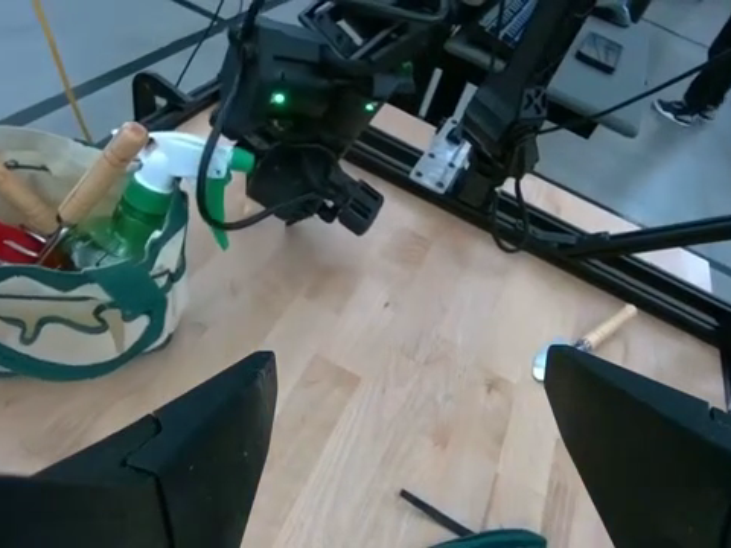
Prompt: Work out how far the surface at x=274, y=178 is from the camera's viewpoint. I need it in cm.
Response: 44.7 cm

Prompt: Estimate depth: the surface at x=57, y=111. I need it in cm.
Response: 179.9 cm

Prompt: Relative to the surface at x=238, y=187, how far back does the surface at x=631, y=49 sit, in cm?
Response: 50.7 cm

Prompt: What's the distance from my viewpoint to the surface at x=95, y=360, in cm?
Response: 34.9 cm

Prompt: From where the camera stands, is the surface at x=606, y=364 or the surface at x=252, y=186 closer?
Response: the surface at x=606, y=364

